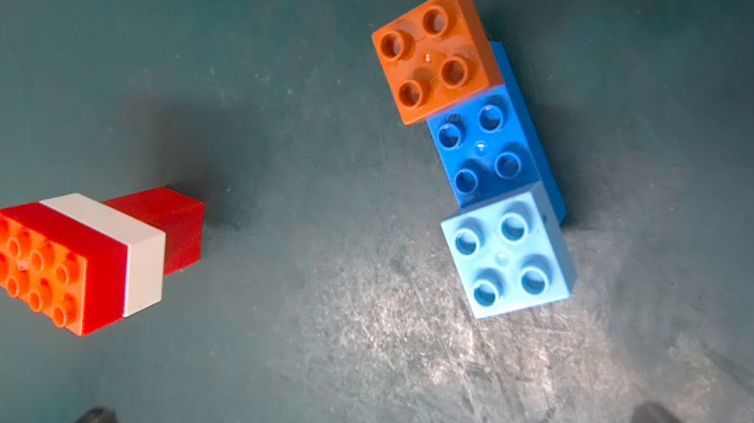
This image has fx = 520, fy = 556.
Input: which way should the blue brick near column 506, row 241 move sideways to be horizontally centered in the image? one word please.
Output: left
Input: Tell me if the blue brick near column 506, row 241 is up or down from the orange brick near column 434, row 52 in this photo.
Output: down
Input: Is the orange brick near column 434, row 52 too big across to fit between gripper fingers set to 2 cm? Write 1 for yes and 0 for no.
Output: 1
